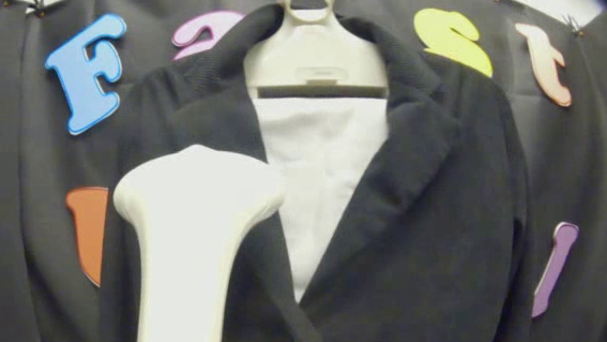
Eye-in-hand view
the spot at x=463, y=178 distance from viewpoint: 270 millimetres.
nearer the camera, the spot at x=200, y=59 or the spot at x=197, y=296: The spot at x=197, y=296.
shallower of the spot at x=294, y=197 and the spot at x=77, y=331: The spot at x=294, y=197.
